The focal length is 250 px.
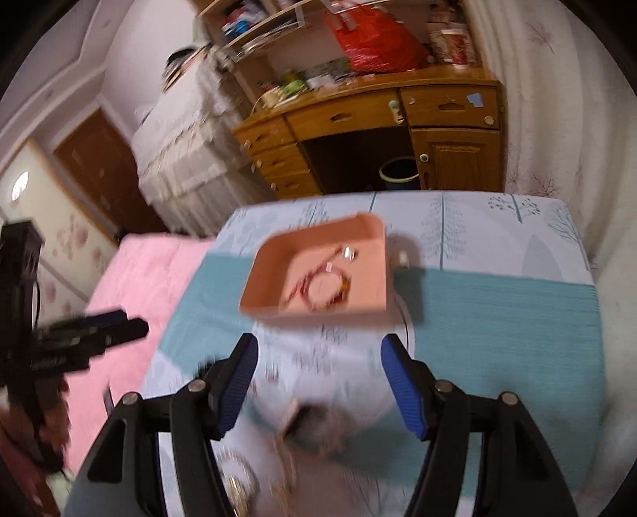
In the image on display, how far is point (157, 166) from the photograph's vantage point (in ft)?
4.780

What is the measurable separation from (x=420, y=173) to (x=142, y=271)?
4.309ft

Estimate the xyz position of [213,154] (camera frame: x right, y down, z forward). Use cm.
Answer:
(-56.3, -63.8, 110.2)

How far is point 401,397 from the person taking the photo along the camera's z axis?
8.3 cm

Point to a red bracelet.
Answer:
[321, 284]

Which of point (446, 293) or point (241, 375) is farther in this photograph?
point (446, 293)

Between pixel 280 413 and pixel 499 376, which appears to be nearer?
pixel 499 376

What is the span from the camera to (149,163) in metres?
1.528

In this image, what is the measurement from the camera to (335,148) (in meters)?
1.182

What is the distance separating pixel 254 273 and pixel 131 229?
3319 millimetres

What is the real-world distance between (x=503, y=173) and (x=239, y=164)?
1283 millimetres

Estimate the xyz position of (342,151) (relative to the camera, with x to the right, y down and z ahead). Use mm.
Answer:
(126, -683, 1233)

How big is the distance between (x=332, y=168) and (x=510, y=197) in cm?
106.9

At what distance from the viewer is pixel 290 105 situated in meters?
0.832

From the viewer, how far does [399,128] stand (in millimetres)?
787

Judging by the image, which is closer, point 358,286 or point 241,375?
point 241,375

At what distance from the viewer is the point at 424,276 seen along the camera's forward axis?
258mm

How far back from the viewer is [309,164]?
107.1 cm
